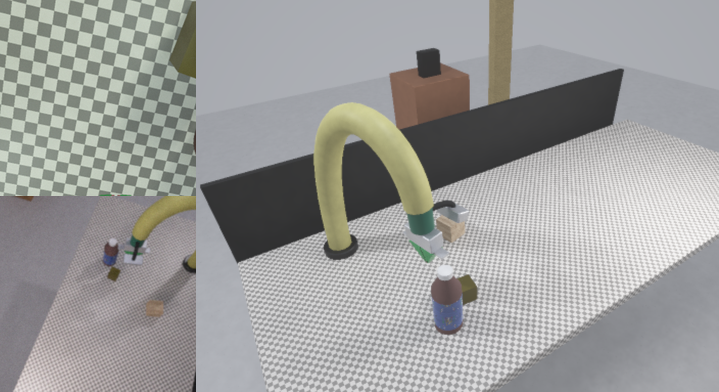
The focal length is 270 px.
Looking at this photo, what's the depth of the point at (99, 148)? Close to 219 mm.
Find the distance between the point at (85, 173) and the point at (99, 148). That's roughly 25 mm.
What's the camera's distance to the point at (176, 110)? The depth is 201 mm.
